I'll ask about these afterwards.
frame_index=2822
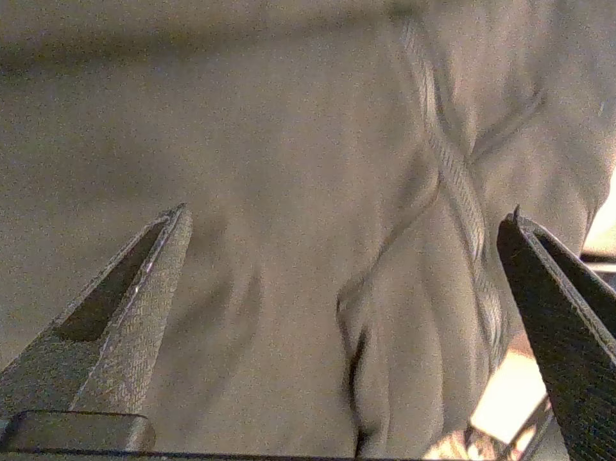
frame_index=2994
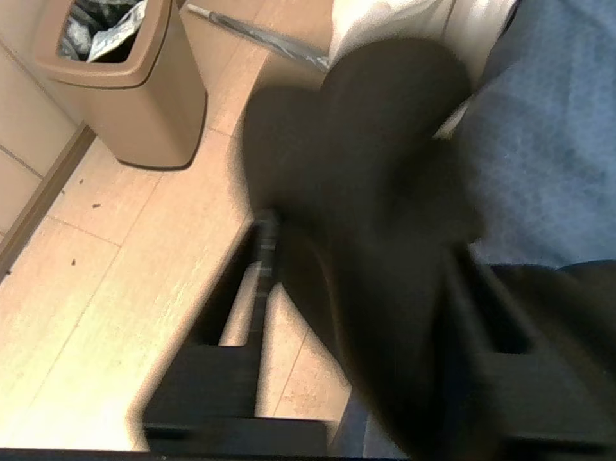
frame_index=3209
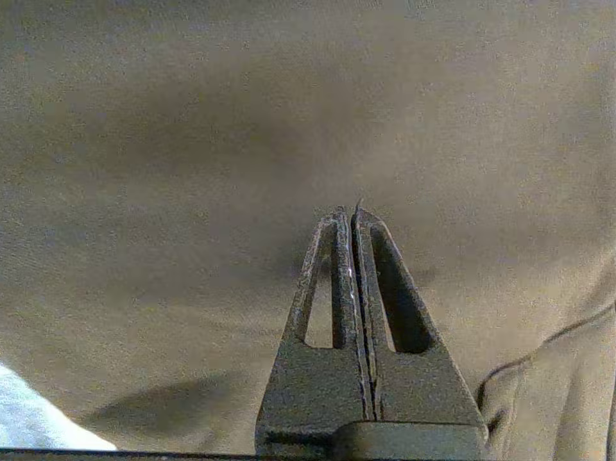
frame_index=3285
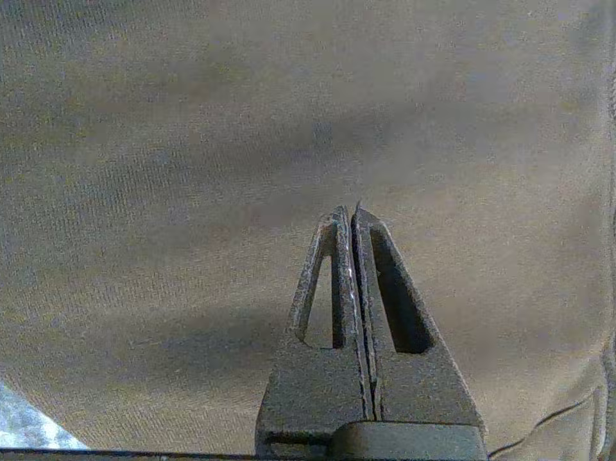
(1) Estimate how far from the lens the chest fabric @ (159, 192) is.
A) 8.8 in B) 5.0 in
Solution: B) 5.0 in
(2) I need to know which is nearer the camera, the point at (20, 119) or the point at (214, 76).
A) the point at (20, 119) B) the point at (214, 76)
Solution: A) the point at (20, 119)
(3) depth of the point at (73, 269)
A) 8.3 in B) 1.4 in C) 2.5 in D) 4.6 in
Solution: D) 4.6 in
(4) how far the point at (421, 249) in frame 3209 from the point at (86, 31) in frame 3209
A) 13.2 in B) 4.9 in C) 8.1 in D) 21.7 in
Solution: B) 4.9 in
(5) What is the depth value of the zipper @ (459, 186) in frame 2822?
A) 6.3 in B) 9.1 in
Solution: B) 9.1 in
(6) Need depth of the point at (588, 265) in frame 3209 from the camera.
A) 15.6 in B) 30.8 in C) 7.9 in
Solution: C) 7.9 in
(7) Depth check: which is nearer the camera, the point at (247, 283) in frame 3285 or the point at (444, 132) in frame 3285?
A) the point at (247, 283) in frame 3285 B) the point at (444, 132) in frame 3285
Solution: A) the point at (247, 283) in frame 3285
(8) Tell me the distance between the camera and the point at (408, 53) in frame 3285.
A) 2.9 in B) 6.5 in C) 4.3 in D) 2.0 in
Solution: B) 6.5 in
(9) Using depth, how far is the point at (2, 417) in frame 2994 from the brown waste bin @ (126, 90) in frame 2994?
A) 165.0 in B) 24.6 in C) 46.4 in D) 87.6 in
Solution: B) 24.6 in
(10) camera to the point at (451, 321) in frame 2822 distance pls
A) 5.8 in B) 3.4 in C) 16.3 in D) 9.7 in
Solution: D) 9.7 in
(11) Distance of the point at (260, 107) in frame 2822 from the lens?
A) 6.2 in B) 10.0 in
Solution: A) 6.2 in
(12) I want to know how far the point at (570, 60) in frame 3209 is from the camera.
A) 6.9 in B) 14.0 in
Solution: A) 6.9 in
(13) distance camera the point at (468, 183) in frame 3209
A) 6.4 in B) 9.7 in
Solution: A) 6.4 in
